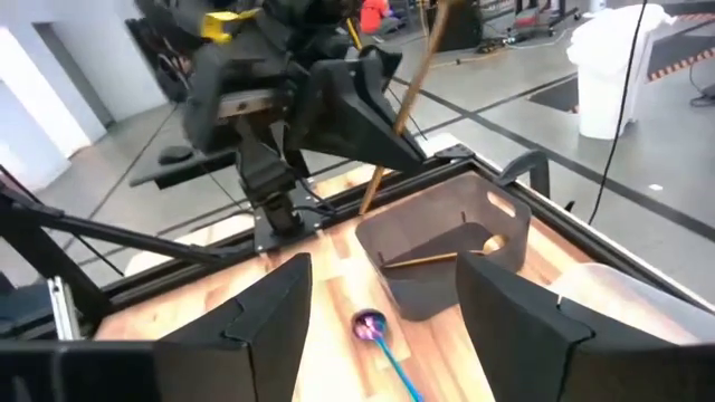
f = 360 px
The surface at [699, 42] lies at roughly 284.2 centimeters from the camera.
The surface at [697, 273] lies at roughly 128.6 centimeters from the camera.
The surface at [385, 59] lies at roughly 26.6 centimeters from the camera.
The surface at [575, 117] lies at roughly 245.8 centimeters from the camera.
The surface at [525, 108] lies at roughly 278.0 centimeters from the camera.
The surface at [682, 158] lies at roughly 181.3 centimeters from the camera.
